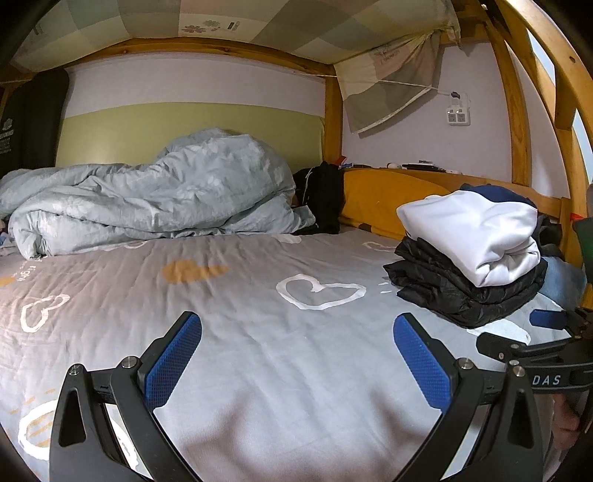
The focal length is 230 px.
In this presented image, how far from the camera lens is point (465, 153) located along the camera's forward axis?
0.617 metres

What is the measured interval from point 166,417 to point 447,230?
0.365m

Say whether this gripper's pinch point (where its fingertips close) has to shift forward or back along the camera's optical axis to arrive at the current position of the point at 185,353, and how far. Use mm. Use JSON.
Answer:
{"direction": "back", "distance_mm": 43}

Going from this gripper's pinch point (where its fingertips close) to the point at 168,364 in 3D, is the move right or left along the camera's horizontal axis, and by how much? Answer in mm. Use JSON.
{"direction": "left", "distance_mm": 50}

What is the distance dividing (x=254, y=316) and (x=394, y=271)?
23.1 centimetres

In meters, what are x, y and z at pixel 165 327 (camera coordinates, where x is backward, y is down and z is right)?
(-0.225, 0.093, -0.153)

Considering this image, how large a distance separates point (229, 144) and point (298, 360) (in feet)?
2.097

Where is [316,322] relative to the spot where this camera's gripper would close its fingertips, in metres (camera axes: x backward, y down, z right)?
(-0.131, 0.055, 0.026)

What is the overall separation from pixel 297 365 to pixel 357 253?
382 mm

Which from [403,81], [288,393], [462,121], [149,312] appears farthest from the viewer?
[403,81]

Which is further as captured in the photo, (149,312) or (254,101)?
(254,101)

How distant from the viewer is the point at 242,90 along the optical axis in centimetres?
90.3

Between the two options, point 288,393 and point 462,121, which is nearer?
point 288,393

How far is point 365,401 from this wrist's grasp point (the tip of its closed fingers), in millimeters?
107

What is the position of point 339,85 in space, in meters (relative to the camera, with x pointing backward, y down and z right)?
(-0.995, -0.885, 0.243)

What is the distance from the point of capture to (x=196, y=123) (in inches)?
33.26

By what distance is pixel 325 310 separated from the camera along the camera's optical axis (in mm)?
289

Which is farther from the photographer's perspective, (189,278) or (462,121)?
(462,121)

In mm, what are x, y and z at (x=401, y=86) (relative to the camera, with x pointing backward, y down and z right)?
(-697, -670, 445)

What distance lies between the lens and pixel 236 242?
0.592 meters

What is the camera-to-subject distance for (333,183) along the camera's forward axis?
2.959ft

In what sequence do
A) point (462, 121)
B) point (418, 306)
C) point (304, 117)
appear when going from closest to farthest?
point (418, 306), point (462, 121), point (304, 117)

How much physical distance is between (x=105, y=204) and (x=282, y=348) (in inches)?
23.80

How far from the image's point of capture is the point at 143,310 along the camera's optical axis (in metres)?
0.250

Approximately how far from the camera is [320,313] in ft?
0.927

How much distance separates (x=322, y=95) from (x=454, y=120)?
2.608 ft

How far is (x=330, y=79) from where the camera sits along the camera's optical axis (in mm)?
1071
